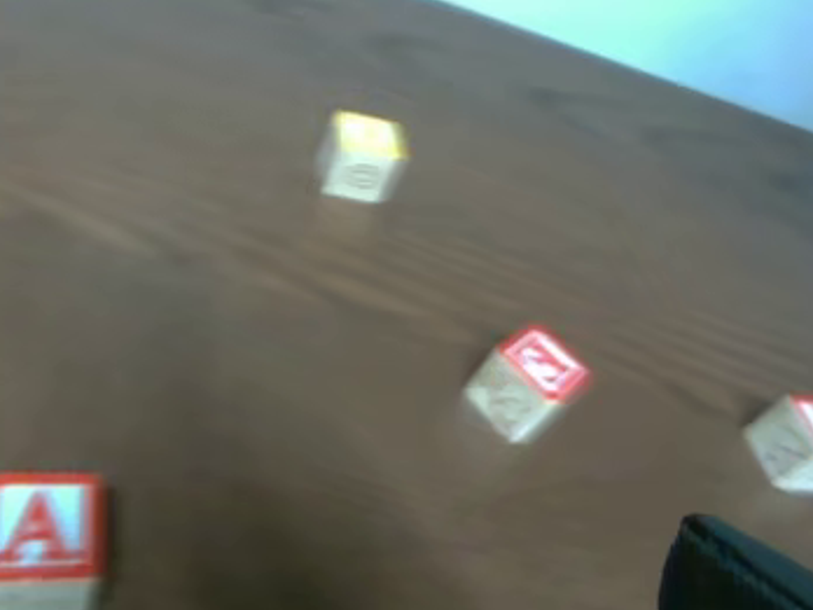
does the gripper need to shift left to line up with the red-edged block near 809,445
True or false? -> False.
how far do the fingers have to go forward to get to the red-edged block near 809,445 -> 18.5 cm.
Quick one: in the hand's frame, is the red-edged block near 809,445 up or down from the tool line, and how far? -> 12.9 cm down.
